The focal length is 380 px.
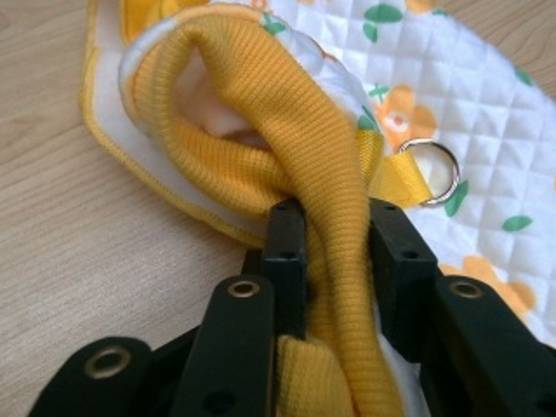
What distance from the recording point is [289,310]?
7.3 centimetres

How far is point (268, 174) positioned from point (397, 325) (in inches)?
1.72

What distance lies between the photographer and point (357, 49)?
140 millimetres

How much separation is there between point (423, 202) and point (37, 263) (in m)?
0.12

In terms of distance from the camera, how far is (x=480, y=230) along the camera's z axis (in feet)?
0.39

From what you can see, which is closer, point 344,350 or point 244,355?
point 244,355

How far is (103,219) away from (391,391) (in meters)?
0.10

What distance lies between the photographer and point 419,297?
0.233 feet

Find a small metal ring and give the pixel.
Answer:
[431,172]

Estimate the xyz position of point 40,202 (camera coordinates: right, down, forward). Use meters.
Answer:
(-0.080, -0.002, 0.129)

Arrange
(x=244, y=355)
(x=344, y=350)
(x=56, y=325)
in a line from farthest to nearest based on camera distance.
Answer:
(x=56, y=325)
(x=344, y=350)
(x=244, y=355)

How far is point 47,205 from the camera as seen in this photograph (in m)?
0.13

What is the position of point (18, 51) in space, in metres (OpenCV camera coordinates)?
(-0.105, -0.064, 0.156)

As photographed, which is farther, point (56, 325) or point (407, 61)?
point (407, 61)

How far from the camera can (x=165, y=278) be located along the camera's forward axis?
12.1 cm

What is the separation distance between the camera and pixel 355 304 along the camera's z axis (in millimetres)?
77

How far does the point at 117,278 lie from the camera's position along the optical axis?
12.0 cm

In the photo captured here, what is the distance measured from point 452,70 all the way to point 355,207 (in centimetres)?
7.8
